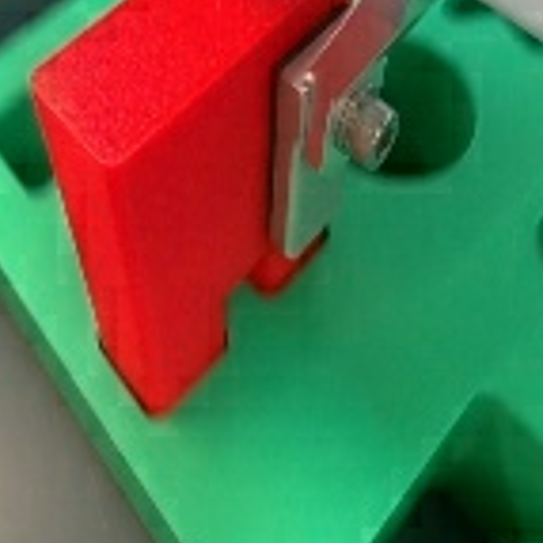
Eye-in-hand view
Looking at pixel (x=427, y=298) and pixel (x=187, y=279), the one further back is pixel (x=427, y=298).
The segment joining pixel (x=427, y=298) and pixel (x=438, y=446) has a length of 3.2cm.
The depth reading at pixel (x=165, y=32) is 11.7cm.
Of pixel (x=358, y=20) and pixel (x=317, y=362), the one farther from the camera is pixel (x=317, y=362).
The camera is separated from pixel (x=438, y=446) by 14.5cm.
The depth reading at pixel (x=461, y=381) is 15.3cm.
